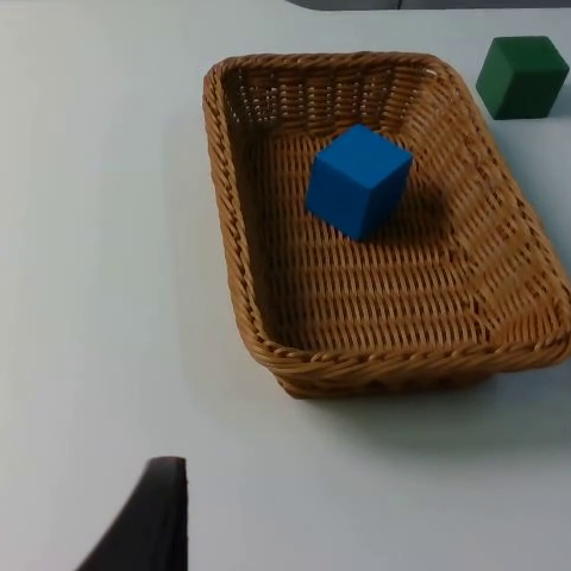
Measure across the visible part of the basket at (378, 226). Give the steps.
True span: about 20.1 cm
Edges: (224, 237), (524, 199)
Apparent span = sqrt((524 - 224)^2 + (237 - 199)^2) = 302 px
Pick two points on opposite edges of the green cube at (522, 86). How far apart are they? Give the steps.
True span: about 7.0 cm
Edges: (522, 36), (522, 118)
Apparent span = 118 - 36 = 82 px
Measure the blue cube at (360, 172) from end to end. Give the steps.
True span: about 7.3 cm
Edges: (330, 225), (382, 136)
Apparent span = sqrt((382 - 330)^2 + (225 - 136)^2) = 103 px
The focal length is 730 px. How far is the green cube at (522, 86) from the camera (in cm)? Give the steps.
Depth = focal length * true span / apparent span = 730 * 7.0 / 82 = 62.3 cm
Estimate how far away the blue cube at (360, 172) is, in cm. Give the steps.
Depth = focal length * true span / apparent span = 730 * 7.3 / 103 = 51.7 cm
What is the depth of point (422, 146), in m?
0.594
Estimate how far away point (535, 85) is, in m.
0.623
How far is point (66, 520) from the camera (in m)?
0.410
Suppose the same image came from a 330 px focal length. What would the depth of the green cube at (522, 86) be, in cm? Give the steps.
Depth = focal length * true span / apparent span = 330 * 7.0 / 82 = 28.2 cm
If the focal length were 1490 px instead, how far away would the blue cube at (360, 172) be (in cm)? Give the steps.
Depth = focal length * true span / apparent span = 1490 * 7.3 / 103 = 105.6 cm
